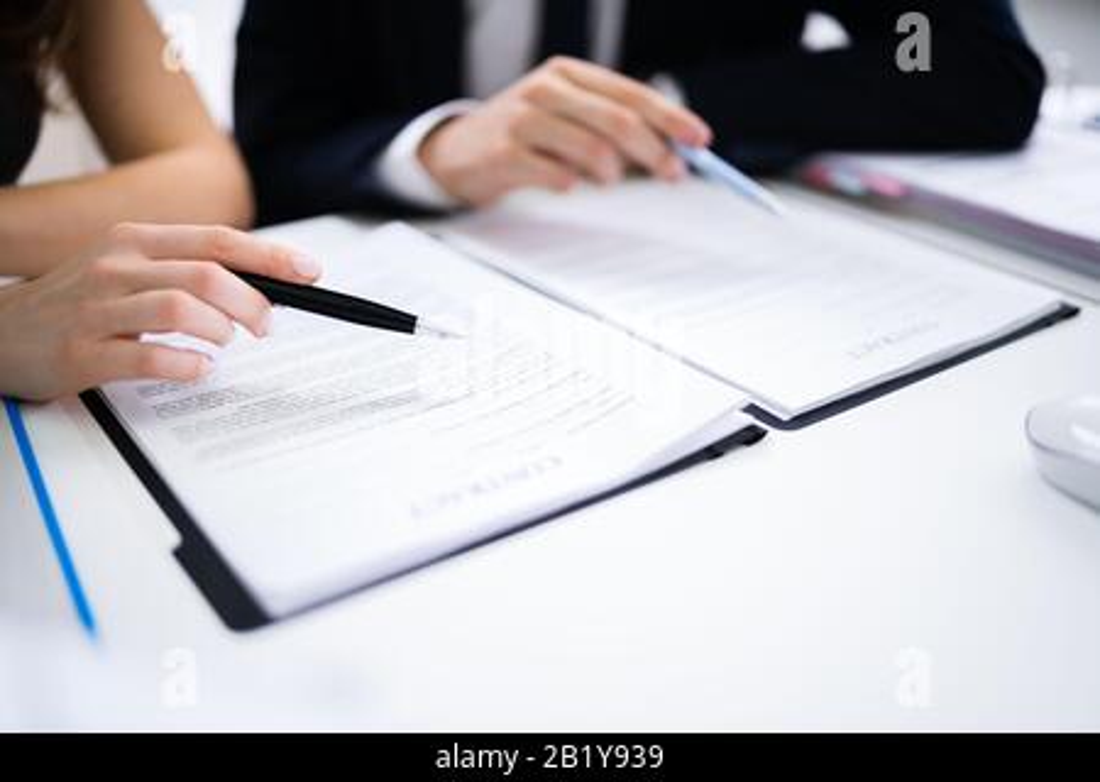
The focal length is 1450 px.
[INFO] the point at (x=790, y=612) range from camera: 0.54 m.
[INFO] the white paper sheet at (x=409, y=421) depth estimate: 0.62 m.
[INFO] camera-to-black ballpoint pen at (x=343, y=306) distance: 0.65 m.
[INFO] camera-to-point at (x=739, y=553) distance: 0.57 m.
[INFO] depth at the point at (x=33, y=84): 0.94 m.
[INFO] distance from camera to the point at (x=1071, y=614): 0.54 m.
